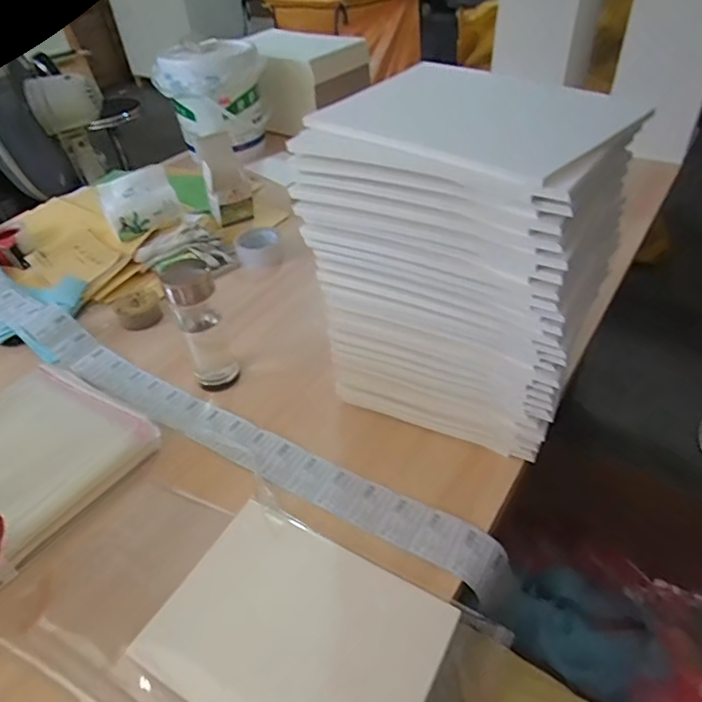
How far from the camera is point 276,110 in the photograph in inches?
54.99

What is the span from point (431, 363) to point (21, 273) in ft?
2.86

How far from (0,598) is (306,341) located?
474 mm

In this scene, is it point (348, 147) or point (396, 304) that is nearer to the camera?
point (348, 147)

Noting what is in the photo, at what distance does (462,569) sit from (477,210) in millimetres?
361

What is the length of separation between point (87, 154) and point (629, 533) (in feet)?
5.26

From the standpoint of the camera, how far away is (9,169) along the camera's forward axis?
120.4 centimetres

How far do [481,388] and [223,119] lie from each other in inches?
42.99

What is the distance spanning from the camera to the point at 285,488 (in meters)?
0.62

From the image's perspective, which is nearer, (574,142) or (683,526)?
(574,142)

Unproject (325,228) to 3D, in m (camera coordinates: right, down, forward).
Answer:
(-0.025, -0.122, 0.517)

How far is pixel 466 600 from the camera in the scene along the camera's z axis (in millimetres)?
521

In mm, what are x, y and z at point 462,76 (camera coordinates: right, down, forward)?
(121, -298, 561)

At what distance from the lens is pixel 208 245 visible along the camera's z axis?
101.5 centimetres

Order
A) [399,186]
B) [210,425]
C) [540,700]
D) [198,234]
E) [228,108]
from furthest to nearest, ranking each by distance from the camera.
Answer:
[228,108], [198,234], [210,425], [540,700], [399,186]

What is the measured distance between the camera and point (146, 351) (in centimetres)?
85.0

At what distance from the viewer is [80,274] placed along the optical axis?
1.00 metres

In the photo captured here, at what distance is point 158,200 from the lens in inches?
41.67

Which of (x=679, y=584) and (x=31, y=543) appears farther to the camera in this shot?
(x=679, y=584)

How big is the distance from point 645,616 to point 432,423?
0.74m

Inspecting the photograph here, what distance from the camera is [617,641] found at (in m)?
0.94

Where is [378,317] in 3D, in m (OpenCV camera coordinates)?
(0.030, -0.036, 0.564)

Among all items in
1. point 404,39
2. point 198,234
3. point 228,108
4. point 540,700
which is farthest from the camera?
point 404,39
